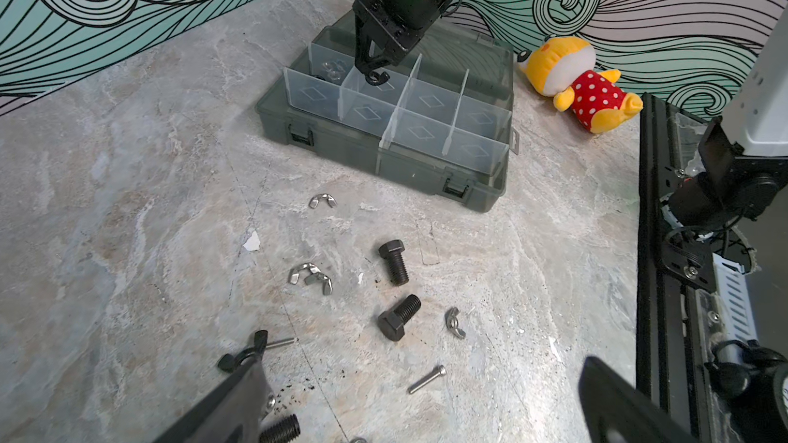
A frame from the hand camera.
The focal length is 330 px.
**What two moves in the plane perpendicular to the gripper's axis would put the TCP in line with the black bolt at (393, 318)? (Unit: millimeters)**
left 28 millimeters and down 143 millimeters

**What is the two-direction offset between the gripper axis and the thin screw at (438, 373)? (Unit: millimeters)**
right 12 millimeters and down 182 millimeters

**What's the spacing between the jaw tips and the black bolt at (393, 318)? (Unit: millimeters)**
about 205 millimeters

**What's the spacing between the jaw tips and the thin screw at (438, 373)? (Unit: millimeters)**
about 220 millimeters

